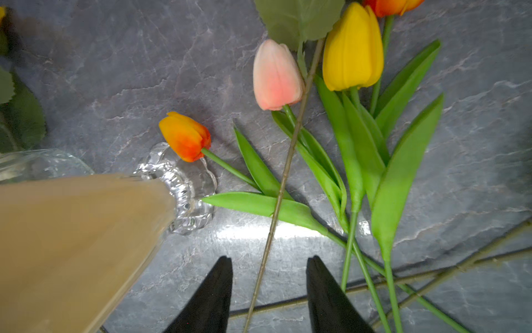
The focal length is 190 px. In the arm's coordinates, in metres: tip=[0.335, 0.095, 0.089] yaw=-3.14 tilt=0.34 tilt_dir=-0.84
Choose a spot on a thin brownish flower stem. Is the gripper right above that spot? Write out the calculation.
Thin brownish flower stem: pixel (284, 184)
Going straight down, the gripper lands at: (286, 209)
Gap right in the image ≈ -0.001 m
Gap up in the image ≈ 0.023 m
Image right, in the arm's axes = (cos(yaw), sin(yaw)) = (cos(-3.14), sin(-3.14)) = (-1.000, -0.002)
Image up, in the arm's axes = (-sin(yaw), cos(yaw)) = (0.002, -1.000)
Move = gap right · image right + gap up · image up = -0.001 · (-1.000, -0.002) + 0.023 · (0.002, -1.000) = (0.001, -0.023) m
New position = tip + move = (0.335, 0.095) + (0.001, -0.023) = (0.336, 0.072) m
Distance to move = √(0.001² + (-0.023)²) = 0.023 m
Lined up (within 0.02 m)? 0.023 ≥ 0.02, so no
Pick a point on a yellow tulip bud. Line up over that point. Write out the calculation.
Yellow tulip bud: pixel (353, 48)
Going straight down, the gripper lands at: (286, 209)
Gap right in the image ≈ 0.039 m
Gap up in the image ≈ 0.107 m
Image right, in the arm's axes = (cos(yaw), sin(yaw)) = (cos(-3.14), sin(-3.14)) = (-1.000, -0.002)
Image up, in the arm's axes = (-sin(yaw), cos(yaw)) = (0.002, -1.000)
Move = gap right · image right + gap up · image up = 0.039 · (-1.000, -0.002) + 0.107 · (0.002, -1.000) = (-0.039, -0.107) m
New position = tip + move = (0.335, 0.095) + (-0.039, -0.107) = (0.296, -0.012) m
Distance to move = √((-0.039)² + (-0.107)²) = 0.114 m
Lined up before the move (within 0.02 m)? 0.114 ≥ 0.02, so no
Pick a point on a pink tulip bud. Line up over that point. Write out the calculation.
Pink tulip bud: pixel (275, 77)
Going straight down, the gripper lands at: (286, 209)
Gap right in the image ≈ -0.008 m
Gap up in the image ≈ 0.095 m
Image right, in the arm's axes = (cos(yaw), sin(yaw)) = (cos(-3.14), sin(-3.14)) = (-1.000, -0.002)
Image up, in the arm's axes = (-sin(yaw), cos(yaw)) = (0.002, -1.000)
Move = gap right · image right + gap up · image up = -0.008 · (-1.000, -0.002) + 0.095 · (0.002, -1.000) = (0.008, -0.095) m
New position = tip + move = (0.335, 0.095) + (0.008, -0.095) = (0.343, 0.000) m
Distance to move = √(0.008² + (-0.095)²) = 0.095 m
Lined up before the move (within 0.02 m)? 0.095 ≥ 0.02, so no
